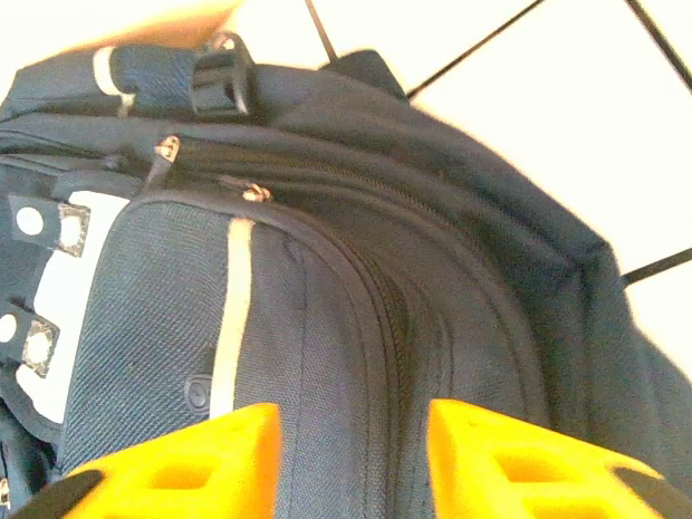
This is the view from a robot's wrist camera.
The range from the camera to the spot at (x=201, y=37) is 25.6cm.
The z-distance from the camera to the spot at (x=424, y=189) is 15.5cm.
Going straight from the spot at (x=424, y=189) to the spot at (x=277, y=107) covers 8.0cm.
